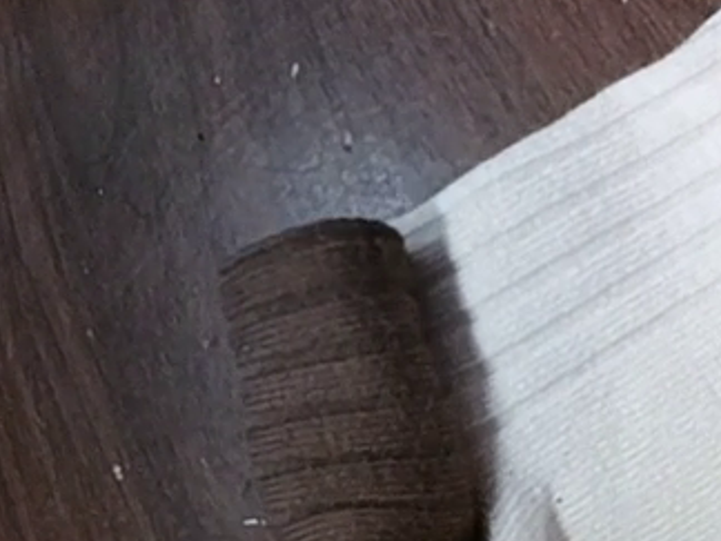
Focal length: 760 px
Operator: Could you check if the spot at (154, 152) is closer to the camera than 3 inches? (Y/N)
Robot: N
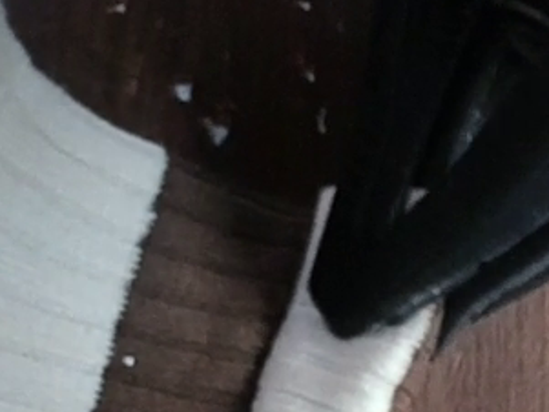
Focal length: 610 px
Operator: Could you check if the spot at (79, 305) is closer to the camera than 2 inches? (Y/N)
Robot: N
